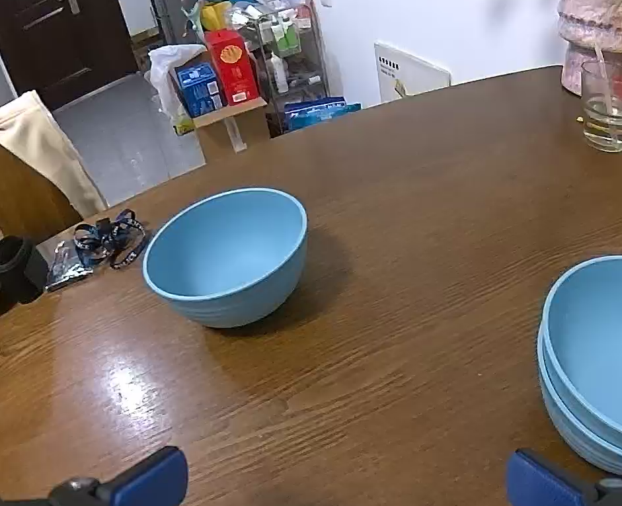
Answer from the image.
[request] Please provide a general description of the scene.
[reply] The photograph shows an indoor room with a brown wooden table holding light-blue bowls, a clear glass and a few small dark items. Two blue-tipped gripper fingers appear at the lower edge. Boxes, a shelf of assorted goods and a dark door are visible in the background.
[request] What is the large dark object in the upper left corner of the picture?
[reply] It is a dark brown door.
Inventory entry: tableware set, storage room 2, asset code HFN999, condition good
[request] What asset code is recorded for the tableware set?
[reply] The recorded asset code is HFN999.
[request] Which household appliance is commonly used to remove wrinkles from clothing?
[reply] An iron.
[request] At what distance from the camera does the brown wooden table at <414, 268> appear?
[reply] 0.436 m
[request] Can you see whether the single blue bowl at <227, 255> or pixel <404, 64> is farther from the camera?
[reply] Pixel <404, 64>
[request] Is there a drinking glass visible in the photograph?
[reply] Yes, there is.
